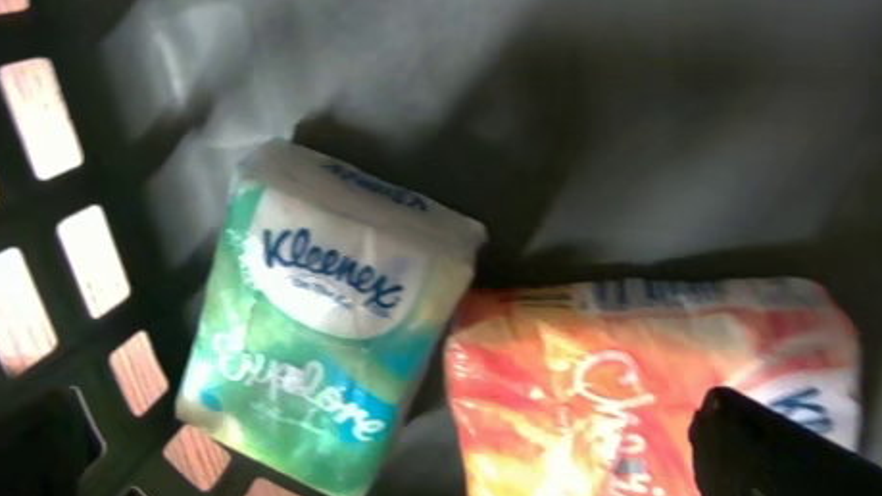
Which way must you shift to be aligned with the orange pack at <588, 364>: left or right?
From what I can see, right.
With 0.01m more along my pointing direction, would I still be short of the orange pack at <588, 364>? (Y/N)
Y.
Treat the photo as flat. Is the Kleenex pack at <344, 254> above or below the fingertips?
In the photo, the Kleenex pack at <344, 254> is above the fingertips.
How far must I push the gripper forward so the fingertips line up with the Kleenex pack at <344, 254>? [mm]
It's 38mm.
